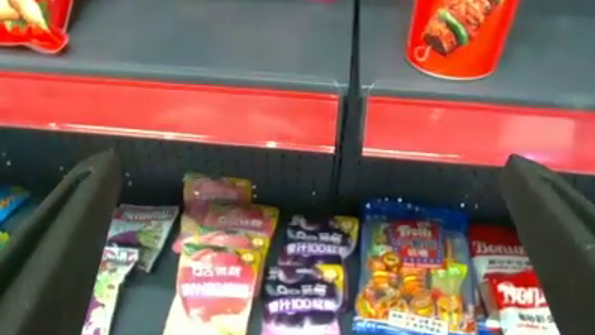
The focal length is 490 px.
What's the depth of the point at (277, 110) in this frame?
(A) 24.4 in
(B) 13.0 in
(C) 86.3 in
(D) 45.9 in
B
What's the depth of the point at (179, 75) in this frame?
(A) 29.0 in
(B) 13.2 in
B
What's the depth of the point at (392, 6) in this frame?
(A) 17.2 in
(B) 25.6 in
A
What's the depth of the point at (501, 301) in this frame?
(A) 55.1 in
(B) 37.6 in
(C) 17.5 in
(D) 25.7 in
D
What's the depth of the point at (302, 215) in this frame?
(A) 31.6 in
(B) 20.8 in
A
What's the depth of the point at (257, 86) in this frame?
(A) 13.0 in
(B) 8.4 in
A
